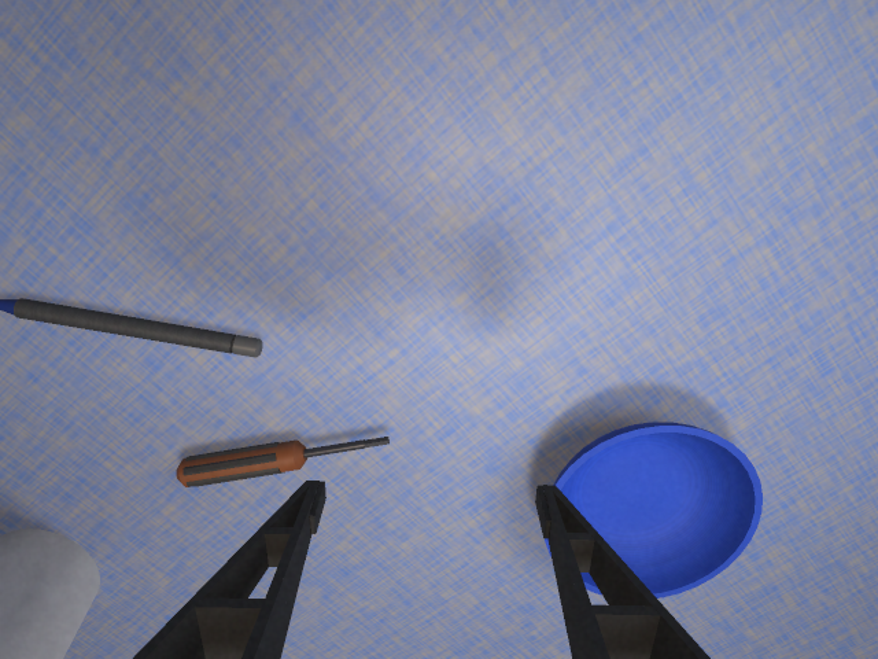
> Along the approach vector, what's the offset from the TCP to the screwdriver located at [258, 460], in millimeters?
Around 62 mm.
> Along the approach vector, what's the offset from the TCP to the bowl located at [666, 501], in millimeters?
Around 72 mm.
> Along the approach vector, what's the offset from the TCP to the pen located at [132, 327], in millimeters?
Around 67 mm.
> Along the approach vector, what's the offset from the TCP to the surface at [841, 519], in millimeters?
Around 77 mm.
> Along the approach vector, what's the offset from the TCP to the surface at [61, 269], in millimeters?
Around 75 mm.
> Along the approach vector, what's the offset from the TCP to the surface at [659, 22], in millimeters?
Around 78 mm.
